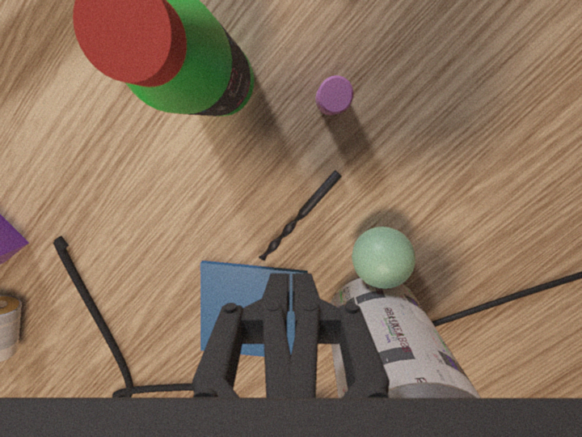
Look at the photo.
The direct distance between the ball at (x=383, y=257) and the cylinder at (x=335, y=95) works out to 10.3 centimeters.
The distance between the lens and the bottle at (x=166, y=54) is 9.2 centimeters.
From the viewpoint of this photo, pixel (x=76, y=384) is 28.4 centimeters away.
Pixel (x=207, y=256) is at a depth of 23.8 centimeters.
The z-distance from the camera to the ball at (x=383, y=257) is 18.9 centimeters.
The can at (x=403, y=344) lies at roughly 16.1 centimeters from the camera.
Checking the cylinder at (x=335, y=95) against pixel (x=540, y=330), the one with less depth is the cylinder at (x=335, y=95).
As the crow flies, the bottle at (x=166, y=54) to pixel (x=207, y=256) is 16.9 centimeters.
